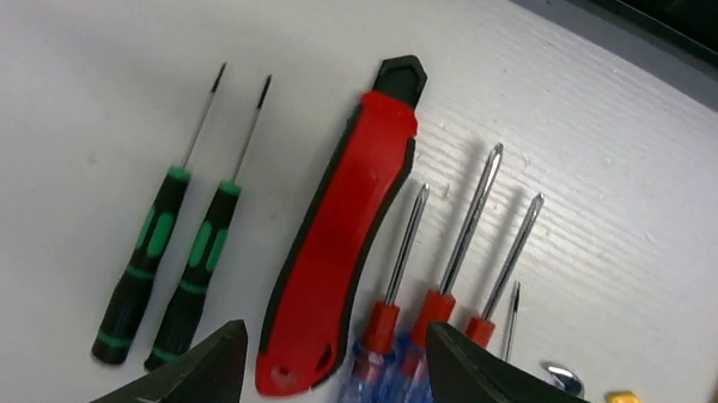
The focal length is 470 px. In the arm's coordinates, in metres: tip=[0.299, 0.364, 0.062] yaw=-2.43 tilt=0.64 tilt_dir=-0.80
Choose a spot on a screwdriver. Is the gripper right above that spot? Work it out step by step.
Screwdriver: at (128, 303)
Spot straight below the gripper: (341, 288)
Gap right in the picture ≈ -0.097 m
Gap up in the picture ≈ -0.009 m
Picture right, in the arm's axes = (cos(yaw), sin(yaw)) = (cos(-2.43), sin(-2.43)) = (-0.757, -0.653)
Picture up, in the arm's axes = (-sin(yaw), cos(yaw)) = (0.653, -0.757)
Move = gap right × picture right + gap up × picture up = -0.097 × (-0.757, -0.653) + (-0.009) × (0.653, -0.757) = (0.068, 0.070) m
Target = tip + move = (0.299, 0.364) + (0.068, 0.070) = (0.367, 0.434) m
Length of the move = √(0.068² + 0.070²) = 0.098 m
Lined up (within 0.02 m)? 0.098 ≥ 0.02, so no
